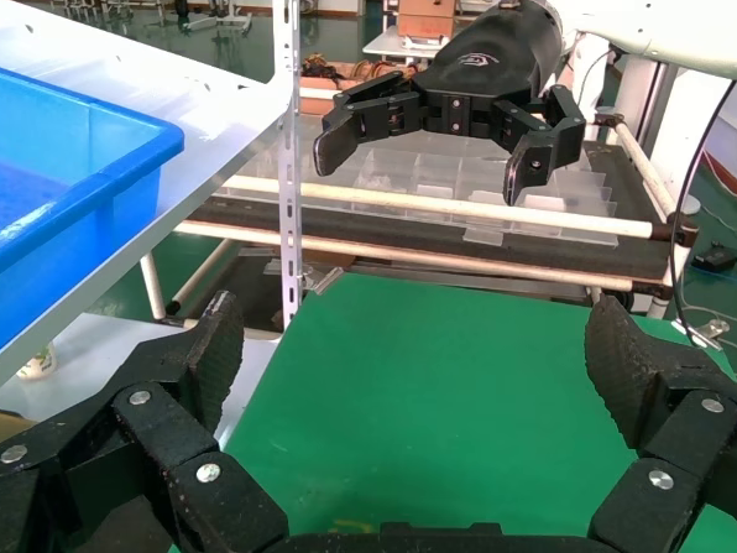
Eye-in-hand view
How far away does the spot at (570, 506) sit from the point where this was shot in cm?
52.2
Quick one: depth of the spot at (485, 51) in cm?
36.3
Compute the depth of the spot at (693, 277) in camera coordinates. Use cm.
240.5
